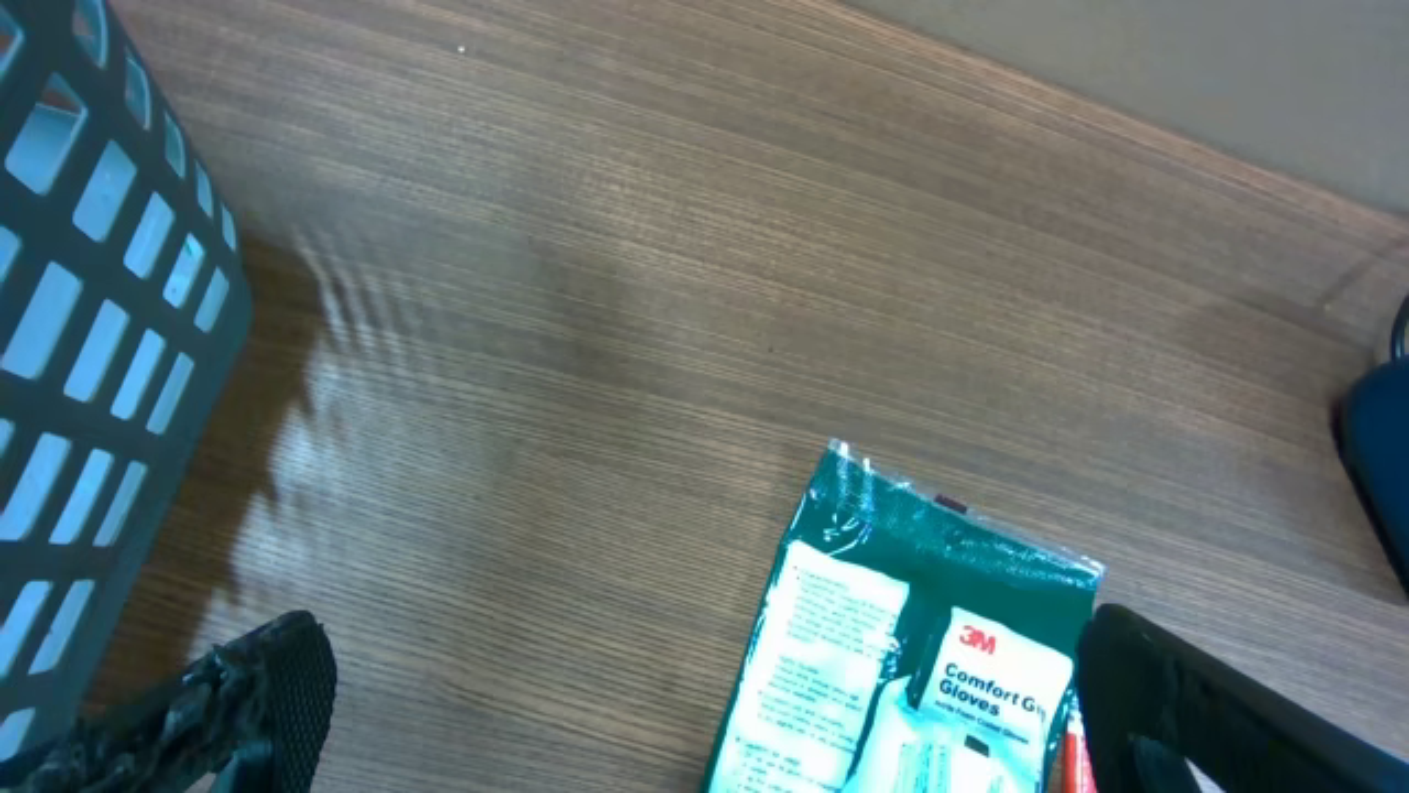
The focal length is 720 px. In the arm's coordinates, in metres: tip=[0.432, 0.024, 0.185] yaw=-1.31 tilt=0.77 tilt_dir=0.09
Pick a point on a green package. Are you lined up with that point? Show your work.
Green package: pixel (903, 686)
Where the gripper would land if it went straight down: (619, 629)
Offset right in the picture ≈ 0.111 m
Offset up in the picture ≈ -0.020 m
Picture right, in the arm's axes = (cos(yaw), sin(yaw)) = (cos(-1.31), sin(-1.31)) = (0.258, -0.966)
Picture up, in the arm's axes = (-sin(yaw), cos(yaw)) = (0.966, 0.258)
Move = offset right · picture right + offset up · picture up = 0.111 · (0.258, -0.966) + (-0.020) · (0.966, 0.258) = (0.009, -0.112) m
Goal = tip + move = (0.432, 0.024) + (0.009, -0.112) = (0.441, -0.088) m
Length of the move = √(0.009² + (-0.112)²) = 0.112 m
Lined up (within 0.02 m)? 0.112 ≥ 0.02, so no
